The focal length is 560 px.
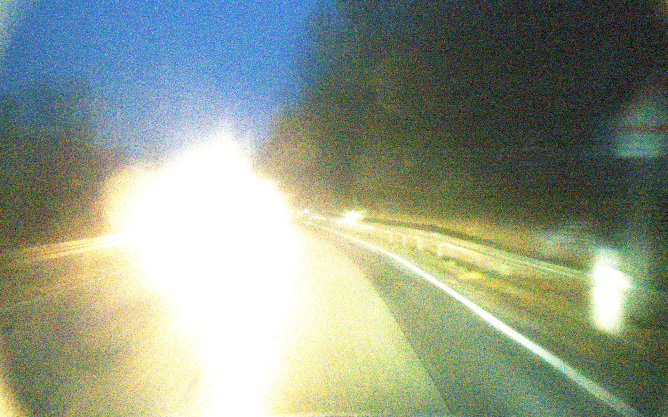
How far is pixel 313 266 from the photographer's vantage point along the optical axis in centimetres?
1491

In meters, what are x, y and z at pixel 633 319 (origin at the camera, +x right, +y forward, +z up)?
(3.63, 6.93, -1.35)

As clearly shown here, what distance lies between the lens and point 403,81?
1024 inches

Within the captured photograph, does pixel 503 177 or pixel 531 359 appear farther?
pixel 503 177

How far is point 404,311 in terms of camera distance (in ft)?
28.1

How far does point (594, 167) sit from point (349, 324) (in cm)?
394

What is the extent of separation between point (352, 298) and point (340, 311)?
147 centimetres

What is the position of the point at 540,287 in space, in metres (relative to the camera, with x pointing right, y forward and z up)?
(3.95, 11.06, -1.55)

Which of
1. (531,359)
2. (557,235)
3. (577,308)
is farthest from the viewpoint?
(557,235)

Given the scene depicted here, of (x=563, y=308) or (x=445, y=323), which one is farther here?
(x=563, y=308)

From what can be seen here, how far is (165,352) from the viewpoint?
6.25m

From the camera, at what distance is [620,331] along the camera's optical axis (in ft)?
22.5

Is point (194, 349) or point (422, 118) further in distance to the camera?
point (422, 118)

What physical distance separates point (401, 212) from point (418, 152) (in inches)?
157

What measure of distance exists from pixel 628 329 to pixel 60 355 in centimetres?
665

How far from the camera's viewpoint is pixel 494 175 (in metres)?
22.5

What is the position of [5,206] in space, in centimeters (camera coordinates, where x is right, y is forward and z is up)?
(-2721, 4575, -7)

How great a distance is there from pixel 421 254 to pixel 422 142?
47.3 ft

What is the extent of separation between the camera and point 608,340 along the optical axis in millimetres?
6672

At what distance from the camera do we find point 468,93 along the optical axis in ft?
83.0

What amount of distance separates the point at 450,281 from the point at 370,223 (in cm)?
2206

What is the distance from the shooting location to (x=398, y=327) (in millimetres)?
7551

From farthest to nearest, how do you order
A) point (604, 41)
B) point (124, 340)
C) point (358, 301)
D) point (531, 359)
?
1. point (358, 301)
2. point (604, 41)
3. point (124, 340)
4. point (531, 359)
